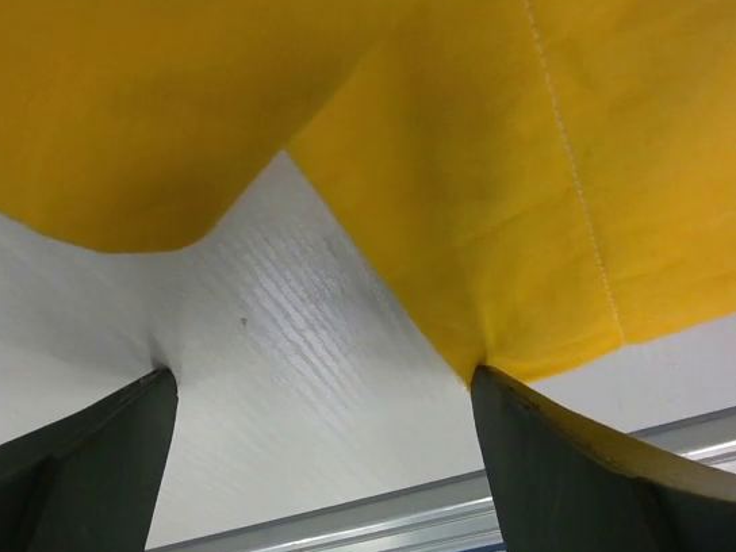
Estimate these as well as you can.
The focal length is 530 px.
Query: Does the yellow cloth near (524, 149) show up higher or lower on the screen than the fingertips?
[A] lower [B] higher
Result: B
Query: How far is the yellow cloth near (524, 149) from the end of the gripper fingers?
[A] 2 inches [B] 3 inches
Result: B
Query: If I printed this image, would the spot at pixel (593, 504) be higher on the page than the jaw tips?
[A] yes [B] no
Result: B
